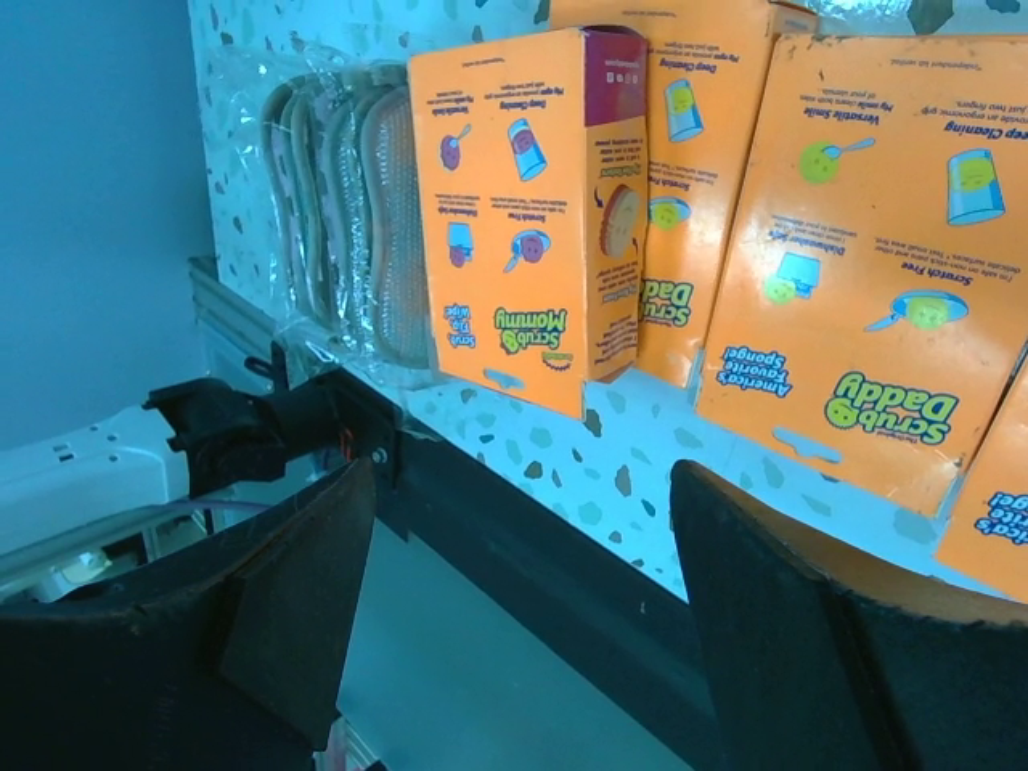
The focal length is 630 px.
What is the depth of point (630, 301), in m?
0.270
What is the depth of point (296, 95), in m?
0.335
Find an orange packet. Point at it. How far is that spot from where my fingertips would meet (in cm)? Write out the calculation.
Where the fingertips would meet: pixel (521, 471), depth ≈ 14.9 cm
Orange packet: pixel (530, 124), depth ≈ 24.2 cm
Ahead = object depth - fingertip depth = 24.2 - 14.9 = 9.3 cm
Right of the fingertips ≈ 0.3 cm
Down from the fingertips ≈ -12.2 cm
Distance = √(ahead² + right² + down²) = √(9.3² + 0.3² + (-12.2)²) = 15.3 cm
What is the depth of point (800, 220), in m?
0.228
